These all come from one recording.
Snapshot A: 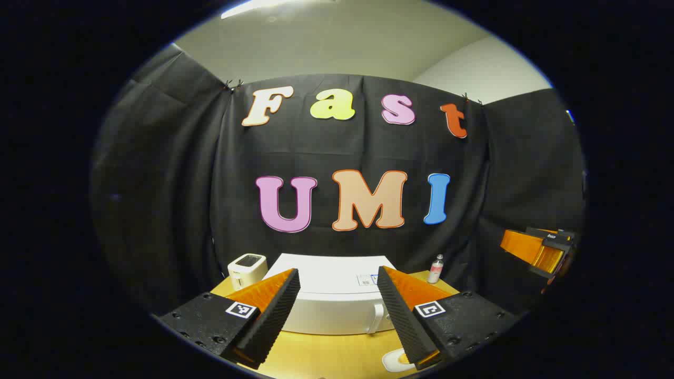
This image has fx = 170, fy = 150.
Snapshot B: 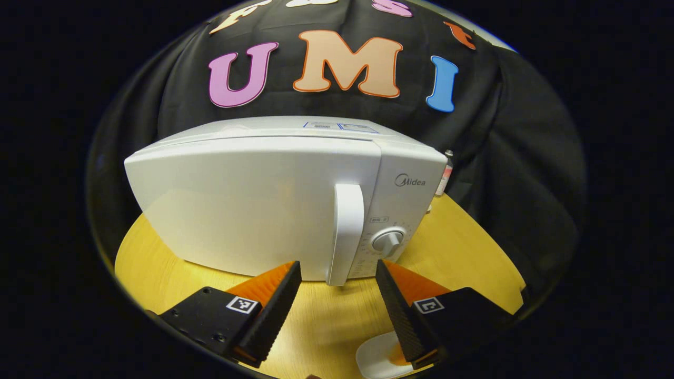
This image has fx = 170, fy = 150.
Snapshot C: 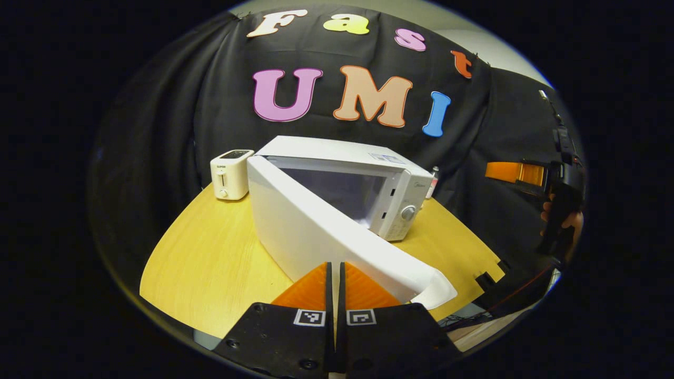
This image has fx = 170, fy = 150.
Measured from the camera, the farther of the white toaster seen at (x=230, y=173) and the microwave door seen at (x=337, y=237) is the white toaster.
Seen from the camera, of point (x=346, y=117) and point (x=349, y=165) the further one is point (x=346, y=117).
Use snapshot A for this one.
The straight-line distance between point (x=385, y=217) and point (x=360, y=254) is 23 cm.
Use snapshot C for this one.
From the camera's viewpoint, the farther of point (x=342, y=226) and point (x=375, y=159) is point (x=375, y=159).
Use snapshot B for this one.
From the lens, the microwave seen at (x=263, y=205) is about 14 cm away.
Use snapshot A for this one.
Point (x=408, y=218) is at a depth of 75 cm.
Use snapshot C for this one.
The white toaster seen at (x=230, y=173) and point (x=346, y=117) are 52 cm apart.
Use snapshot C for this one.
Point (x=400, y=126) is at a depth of 69 cm.
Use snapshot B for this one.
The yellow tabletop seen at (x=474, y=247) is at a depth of 31 cm.
